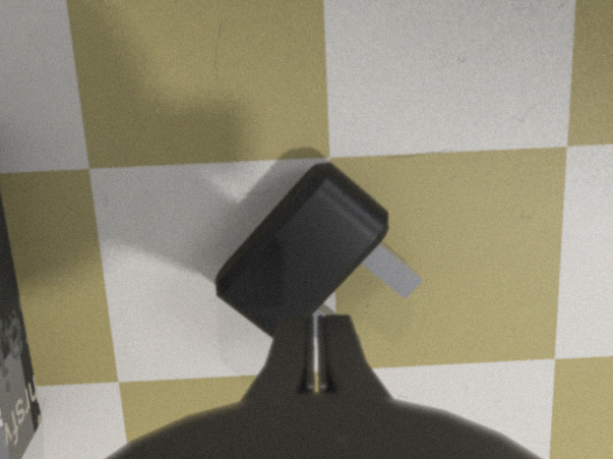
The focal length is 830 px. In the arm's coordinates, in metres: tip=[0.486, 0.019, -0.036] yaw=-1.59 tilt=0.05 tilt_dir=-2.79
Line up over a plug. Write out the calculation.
Plug: pixel (311, 252)
Spot straight below the gripper: (312, 298)
Gap right in the picture ≈ 0.001 m
Gap up in the picture ≈ 0.011 m
Picture right, in the arm's axes = (cos(yaw), sin(yaw)) = (cos(-1.59), sin(-1.59)) = (-0.019, -1.000)
Picture up, in the arm's axes = (-sin(yaw), cos(yaw)) = (1.000, -0.019)
Move = gap right × picture right + gap up × picture up = 0.001 × (-0.019, -1.000) + 0.011 × (1.000, -0.019) = (0.011, -0.001) m
New position = tip + move = (0.486, 0.019) + (0.011, -0.001) = (0.497, 0.018) m
Length of the move = √(0.011² + (-0.001)²) = 0.011 m
Lined up before moving (within 0.02 m)? 0.011 < 0.02, so yes
